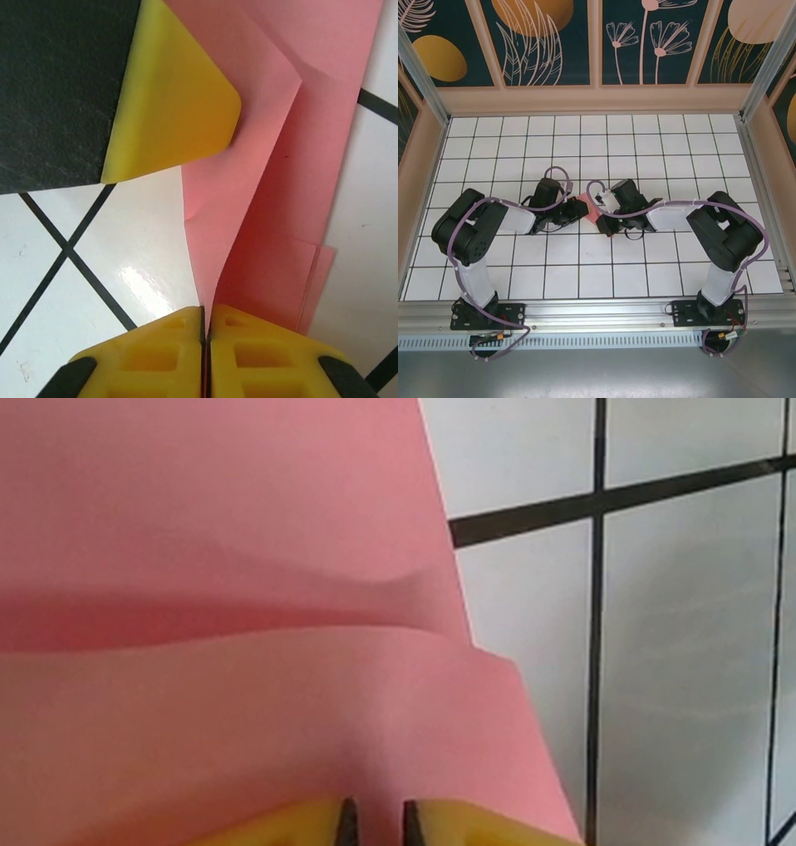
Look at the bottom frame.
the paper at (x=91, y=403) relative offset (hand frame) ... left: 0.9 inches, up: 1.8 inches, forward: 0.0 inches
